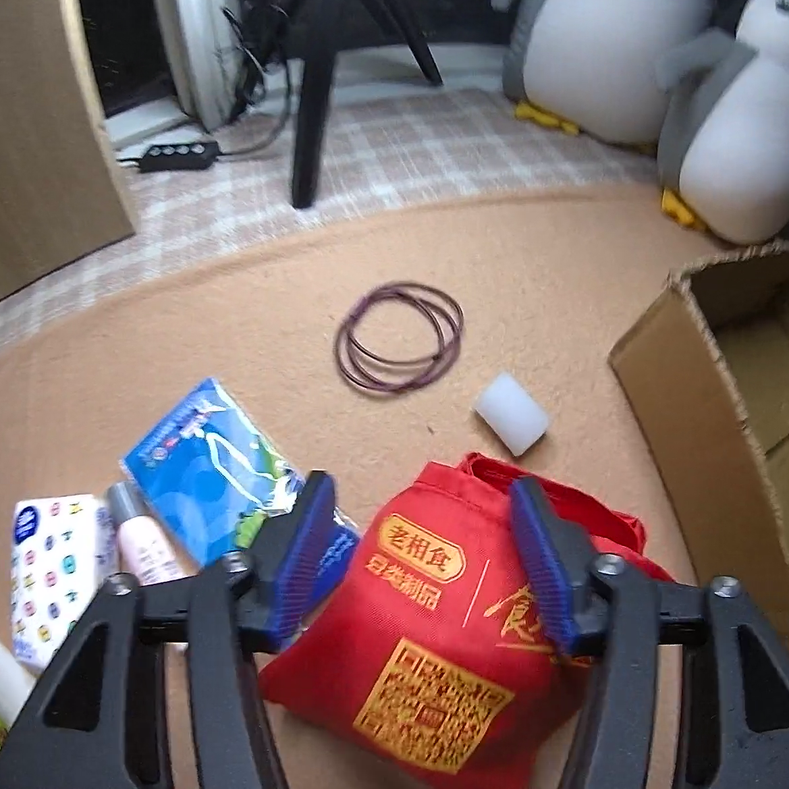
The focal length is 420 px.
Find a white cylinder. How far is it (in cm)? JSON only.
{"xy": [512, 422], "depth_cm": 16.2}
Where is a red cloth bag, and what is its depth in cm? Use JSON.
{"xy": [447, 628], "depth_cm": 9.7}
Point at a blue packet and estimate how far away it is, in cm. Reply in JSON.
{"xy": [211, 472], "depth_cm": 14.4}
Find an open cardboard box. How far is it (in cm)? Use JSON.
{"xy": [777, 451], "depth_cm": 17.0}
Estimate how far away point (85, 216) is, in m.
0.178
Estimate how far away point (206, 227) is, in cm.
21.0
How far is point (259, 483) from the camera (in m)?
0.147
